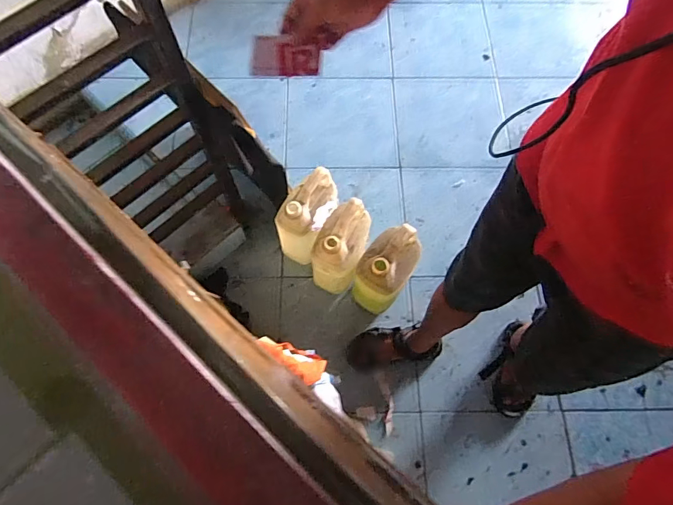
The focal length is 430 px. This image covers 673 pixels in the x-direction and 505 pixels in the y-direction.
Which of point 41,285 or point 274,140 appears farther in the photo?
point 274,140

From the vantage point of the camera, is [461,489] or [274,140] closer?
[461,489]

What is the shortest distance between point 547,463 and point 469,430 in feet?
0.69

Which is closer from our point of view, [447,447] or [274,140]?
[447,447]

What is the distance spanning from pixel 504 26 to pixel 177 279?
1769 mm

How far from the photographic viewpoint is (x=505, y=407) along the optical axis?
1203 millimetres

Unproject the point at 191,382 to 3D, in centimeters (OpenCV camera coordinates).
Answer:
(-9.1, 8.1, 26.7)

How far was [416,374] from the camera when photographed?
1.24 meters

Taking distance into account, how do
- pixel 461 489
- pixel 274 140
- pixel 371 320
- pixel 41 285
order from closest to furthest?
pixel 41 285 → pixel 461 489 → pixel 371 320 → pixel 274 140

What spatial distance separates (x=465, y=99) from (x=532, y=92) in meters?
0.27

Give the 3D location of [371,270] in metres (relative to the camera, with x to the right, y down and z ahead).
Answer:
(0.085, 0.044, 1.055)

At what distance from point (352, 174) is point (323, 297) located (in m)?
0.45

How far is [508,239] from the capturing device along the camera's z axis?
66.3cm

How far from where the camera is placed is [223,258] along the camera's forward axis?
129.9 centimetres

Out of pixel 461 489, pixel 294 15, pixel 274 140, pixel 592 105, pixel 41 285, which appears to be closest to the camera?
pixel 41 285

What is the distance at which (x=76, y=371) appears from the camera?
0.26 m

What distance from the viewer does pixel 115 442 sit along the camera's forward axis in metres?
0.24

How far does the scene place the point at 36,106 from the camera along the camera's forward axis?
0.66 m

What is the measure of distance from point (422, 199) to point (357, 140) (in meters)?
0.32

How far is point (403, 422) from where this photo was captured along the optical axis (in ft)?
3.91

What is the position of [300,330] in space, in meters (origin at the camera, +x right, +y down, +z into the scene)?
(-0.110, 0.234, 1.288)

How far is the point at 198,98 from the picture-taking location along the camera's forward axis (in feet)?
2.98

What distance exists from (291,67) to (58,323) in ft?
1.21
